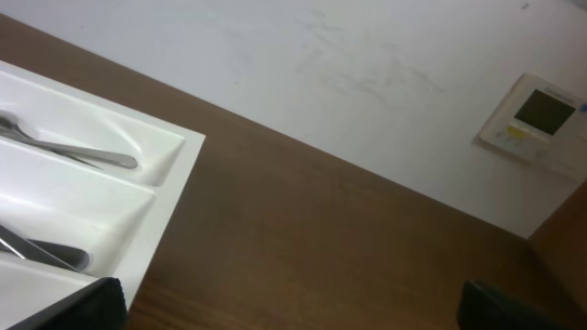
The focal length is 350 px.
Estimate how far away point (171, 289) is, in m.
0.280
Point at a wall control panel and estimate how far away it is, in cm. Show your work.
Location: (545, 120)
Edge pixels: (530, 161), (566, 91)
Span in the image = sqrt((566 - 530)**2 + (161 - 91)**2) = 79 px
True span ~ 12.8 cm
Distance from the camera = focal length * true span / span in the image = 350 * 12.8 / 79 = 56.7 cm
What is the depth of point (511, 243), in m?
0.641
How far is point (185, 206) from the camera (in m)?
0.365
